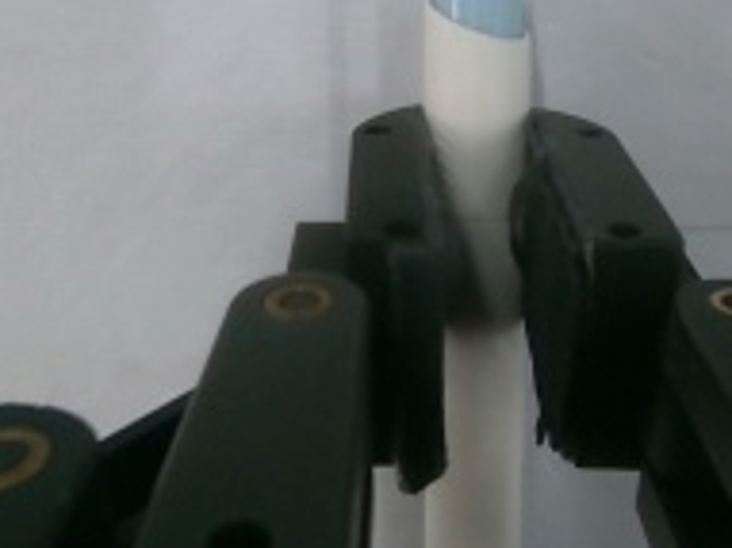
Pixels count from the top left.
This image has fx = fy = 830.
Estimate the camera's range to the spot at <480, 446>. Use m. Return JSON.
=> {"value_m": 0.102}
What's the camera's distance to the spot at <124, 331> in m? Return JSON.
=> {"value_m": 0.118}
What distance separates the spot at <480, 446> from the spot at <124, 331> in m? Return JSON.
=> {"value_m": 0.052}
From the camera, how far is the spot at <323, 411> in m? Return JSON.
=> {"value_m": 0.067}
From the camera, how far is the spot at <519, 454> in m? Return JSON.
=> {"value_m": 0.103}
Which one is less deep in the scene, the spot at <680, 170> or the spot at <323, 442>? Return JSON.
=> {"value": "spot at <323, 442>"}
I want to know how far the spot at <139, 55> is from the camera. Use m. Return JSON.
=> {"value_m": 0.111}
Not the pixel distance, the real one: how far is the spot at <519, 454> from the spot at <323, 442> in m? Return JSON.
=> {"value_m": 0.046}
